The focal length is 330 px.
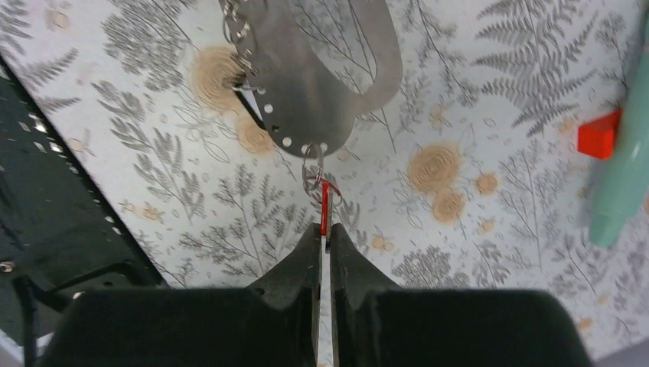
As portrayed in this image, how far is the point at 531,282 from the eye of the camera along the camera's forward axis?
35.3 centimetres

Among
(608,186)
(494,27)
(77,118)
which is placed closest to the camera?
(77,118)

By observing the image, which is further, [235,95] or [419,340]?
[235,95]

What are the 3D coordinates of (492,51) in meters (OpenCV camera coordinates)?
(0.120, -0.099, 0.239)

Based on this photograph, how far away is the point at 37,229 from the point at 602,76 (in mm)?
441

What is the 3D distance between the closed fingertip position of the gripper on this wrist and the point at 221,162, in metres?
0.118

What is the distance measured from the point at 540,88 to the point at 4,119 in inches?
14.55

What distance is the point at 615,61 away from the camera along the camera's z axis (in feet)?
0.858

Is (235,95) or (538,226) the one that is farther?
(538,226)

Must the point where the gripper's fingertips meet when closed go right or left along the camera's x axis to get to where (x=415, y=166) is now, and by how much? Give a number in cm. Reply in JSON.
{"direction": "right", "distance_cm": 7.2}

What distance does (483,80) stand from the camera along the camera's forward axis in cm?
24.7

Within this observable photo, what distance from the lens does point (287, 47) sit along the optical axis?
0.157 m

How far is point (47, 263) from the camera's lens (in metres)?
0.236

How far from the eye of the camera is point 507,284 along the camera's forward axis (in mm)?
348

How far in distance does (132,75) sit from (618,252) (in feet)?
1.609

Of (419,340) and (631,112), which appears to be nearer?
(419,340)

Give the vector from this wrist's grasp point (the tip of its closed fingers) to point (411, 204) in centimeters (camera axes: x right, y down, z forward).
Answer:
(7.2, -0.4, 13.1)

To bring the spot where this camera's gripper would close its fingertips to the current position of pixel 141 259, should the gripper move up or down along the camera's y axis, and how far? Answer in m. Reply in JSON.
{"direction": "down", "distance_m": 0.037}

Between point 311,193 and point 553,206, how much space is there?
23.6cm

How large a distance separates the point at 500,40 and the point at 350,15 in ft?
0.369

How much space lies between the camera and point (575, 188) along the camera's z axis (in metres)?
0.309

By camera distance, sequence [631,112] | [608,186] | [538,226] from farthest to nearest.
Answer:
[538,226] > [608,186] > [631,112]

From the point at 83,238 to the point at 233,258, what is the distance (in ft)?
0.352

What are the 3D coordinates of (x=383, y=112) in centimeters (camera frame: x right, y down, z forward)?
(4.1, -5.5, 24.2)

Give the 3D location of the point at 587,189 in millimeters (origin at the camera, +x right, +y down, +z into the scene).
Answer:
(248, 2, 313)

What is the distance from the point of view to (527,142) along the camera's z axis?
0.910 feet

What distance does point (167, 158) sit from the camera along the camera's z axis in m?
0.226
